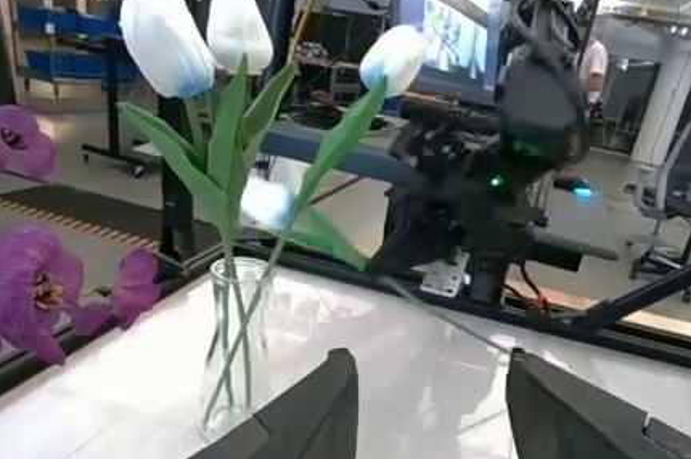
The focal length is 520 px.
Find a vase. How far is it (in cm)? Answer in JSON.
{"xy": [235, 384], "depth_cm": 41.4}
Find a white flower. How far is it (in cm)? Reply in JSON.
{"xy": [167, 50], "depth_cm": 23.6}
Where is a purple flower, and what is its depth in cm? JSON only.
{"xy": [7, 138], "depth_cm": 21.5}
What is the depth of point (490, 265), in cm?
70.4
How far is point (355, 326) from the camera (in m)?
0.63
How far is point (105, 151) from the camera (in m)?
4.06
